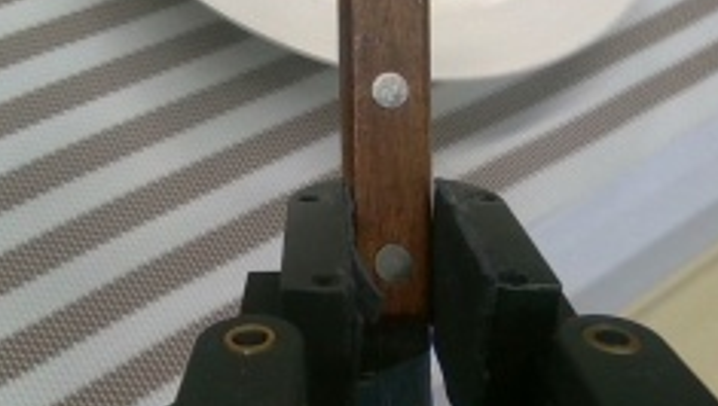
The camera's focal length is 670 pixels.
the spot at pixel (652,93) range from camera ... 269 mm.
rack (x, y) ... Not in the image.
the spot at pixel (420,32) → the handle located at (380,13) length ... 7 mm.
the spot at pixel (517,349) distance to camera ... 79 mm.
